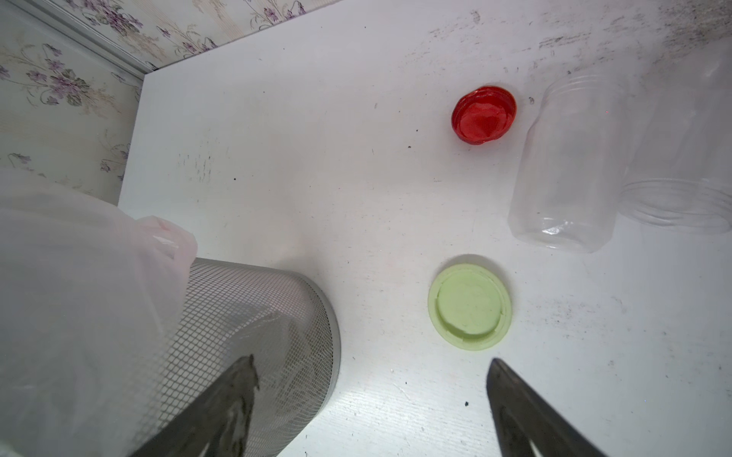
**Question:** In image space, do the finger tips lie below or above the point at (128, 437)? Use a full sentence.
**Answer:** The finger tips appear above the point at (128, 437) in the shot.

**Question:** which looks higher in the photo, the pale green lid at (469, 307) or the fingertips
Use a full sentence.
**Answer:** In the photo, the pale green lid at (469, 307) appears higher than the fingertips.

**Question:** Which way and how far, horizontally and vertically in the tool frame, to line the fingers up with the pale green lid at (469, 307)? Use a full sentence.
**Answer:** The in-plane displacement from the gripper axis to the pale green lid at (469, 307) amounts to 10.2 cm right and 9.8 cm down.

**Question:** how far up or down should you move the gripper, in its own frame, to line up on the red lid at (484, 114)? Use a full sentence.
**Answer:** The up/down offset of the red lid at (484, 114) from the tool axis, in the gripper's own frame, is 6.4 cm up.

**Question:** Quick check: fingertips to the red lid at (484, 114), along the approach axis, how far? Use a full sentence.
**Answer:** Measured along the approach axis, the fingertips are short of the red lid at (484, 114) by 25.1 cm.

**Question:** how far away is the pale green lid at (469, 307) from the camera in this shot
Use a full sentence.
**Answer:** The image puts the pale green lid at (469, 307) at a depth of 26.3 cm.

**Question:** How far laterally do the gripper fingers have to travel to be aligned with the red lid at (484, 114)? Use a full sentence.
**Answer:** The left-right offset of the red lid at (484, 114) with respect to the end effector is 12.9 cm right.

